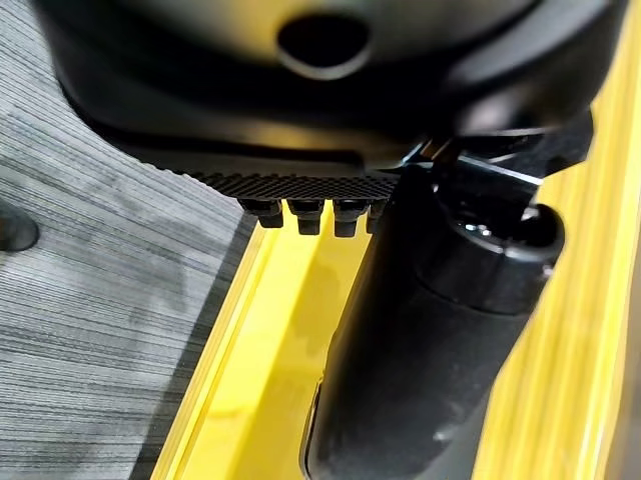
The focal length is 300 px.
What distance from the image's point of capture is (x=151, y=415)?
1.748ft

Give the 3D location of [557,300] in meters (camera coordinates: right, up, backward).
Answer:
(0.133, -0.030, -0.181)

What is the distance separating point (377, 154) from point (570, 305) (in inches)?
7.15

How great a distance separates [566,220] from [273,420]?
0.450m

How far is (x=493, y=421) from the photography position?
18.0cm

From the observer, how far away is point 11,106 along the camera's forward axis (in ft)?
1.362

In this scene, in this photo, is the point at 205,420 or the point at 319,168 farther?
the point at 205,420

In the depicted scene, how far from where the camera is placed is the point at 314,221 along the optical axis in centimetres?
15.9

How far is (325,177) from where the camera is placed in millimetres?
67

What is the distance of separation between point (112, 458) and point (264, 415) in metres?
0.286

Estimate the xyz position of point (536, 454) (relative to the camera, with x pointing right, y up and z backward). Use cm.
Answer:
(10.7, -10.9, -16.0)

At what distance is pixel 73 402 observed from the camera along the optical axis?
1.521 ft

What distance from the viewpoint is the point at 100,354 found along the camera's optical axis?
485 mm

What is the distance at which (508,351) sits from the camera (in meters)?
0.061

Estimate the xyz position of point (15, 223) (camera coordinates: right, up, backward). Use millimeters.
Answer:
(-439, 36, -414)

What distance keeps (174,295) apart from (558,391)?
56.5 cm

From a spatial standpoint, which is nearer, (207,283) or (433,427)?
(433,427)

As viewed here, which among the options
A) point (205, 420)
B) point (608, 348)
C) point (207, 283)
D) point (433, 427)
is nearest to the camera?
point (433, 427)

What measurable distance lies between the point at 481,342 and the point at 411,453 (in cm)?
3.7

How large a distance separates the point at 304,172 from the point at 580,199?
0.209 meters

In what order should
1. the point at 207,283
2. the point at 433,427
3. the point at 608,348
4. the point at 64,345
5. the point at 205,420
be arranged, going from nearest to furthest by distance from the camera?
1. the point at 433,427
2. the point at 608,348
3. the point at 205,420
4. the point at 64,345
5. the point at 207,283

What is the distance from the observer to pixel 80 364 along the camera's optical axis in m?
0.469
